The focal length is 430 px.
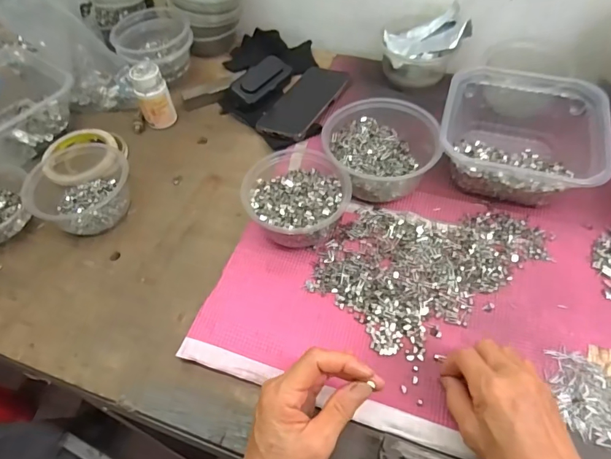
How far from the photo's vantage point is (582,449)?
1.173ft

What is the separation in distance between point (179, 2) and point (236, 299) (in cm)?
48.7

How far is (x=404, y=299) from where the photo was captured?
439mm

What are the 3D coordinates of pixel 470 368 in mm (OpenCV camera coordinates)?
(129, 109, 340)

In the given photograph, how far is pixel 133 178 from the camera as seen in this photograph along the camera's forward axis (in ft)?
1.863

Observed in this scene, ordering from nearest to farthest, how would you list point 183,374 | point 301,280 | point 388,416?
point 388,416, point 183,374, point 301,280

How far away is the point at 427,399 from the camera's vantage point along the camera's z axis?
384 millimetres

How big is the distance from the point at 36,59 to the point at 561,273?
0.754m

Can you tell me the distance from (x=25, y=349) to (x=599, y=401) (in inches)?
21.23

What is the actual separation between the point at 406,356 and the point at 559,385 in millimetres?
135

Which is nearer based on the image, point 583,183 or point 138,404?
point 138,404

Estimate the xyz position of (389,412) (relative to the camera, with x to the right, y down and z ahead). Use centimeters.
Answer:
(7.4, 16.1, 38.1)

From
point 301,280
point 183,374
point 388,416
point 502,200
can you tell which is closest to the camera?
point 388,416

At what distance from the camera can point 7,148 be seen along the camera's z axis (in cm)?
57.7

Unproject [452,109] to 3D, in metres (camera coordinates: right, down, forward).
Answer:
(0.172, -0.141, 0.508)

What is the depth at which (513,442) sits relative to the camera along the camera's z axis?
29.7 centimetres

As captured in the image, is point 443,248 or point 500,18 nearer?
point 443,248

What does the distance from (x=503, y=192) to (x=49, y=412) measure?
1.132 meters

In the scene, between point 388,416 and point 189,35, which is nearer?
point 388,416

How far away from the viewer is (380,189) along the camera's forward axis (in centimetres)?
49.5

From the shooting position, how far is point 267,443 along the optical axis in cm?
30.8

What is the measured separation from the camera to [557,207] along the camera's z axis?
0.505 meters

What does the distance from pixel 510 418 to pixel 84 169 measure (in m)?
0.549
